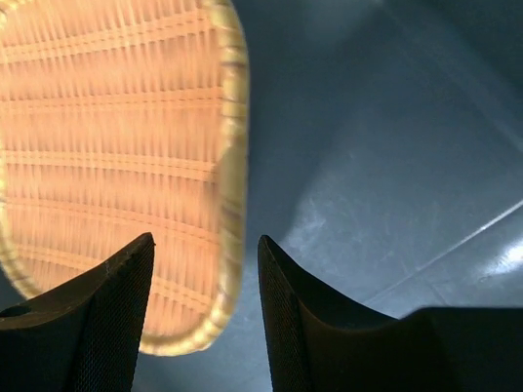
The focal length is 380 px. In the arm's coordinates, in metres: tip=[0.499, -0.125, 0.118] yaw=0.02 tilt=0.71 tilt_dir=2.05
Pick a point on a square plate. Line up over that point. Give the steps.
Square plate: at (103, 129)
Going straight down, the gripper lands at: (221, 229)
Gap right in the image ≈ -0.075 m
Gap up in the image ≈ 0.039 m
Image right, in the arm's axes = (cos(yaw), sin(yaw)) = (cos(0.02), sin(0.02)) = (1.000, 0.020)
Image up, in the arm's axes = (-sin(yaw), cos(yaw)) = (-0.020, 1.000)
Move = gap right · image right + gap up · image up = -0.075 · (1.000, 0.020) + 0.039 · (-0.020, 1.000) = (-0.076, 0.037) m
Goal = tip + move = (0.499, -0.125) + (-0.076, 0.037) = (0.423, -0.088) m
Distance to move = √((-0.076)² + 0.037²) = 0.085 m
Lined up already (within 0.02 m)? 0.085 ≥ 0.02, so no
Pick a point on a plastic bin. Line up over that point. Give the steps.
Plastic bin: at (367, 99)
Going straight down, the gripper lands at: (221, 229)
Gap right in the image ≈ 0.053 m
Gap up in the image ≈ 0.055 m
Image right, in the arm's axes = (cos(yaw), sin(yaw)) = (cos(0.02), sin(0.02)) = (1.000, 0.020)
Image up, in the arm's axes = (-sin(yaw), cos(yaw)) = (-0.020, 1.000)
Move = gap right · image right + gap up · image up = 0.053 · (1.000, 0.020) + 0.055 · (-0.020, 1.000) = (0.052, 0.056) m
Goal = tip + move = (0.499, -0.125) + (0.052, 0.056) = (0.551, -0.069) m
Distance to move = √(0.052² + 0.056²) = 0.076 m
Lined up already (within 0.02 m)? 0.076 ≥ 0.02, so no
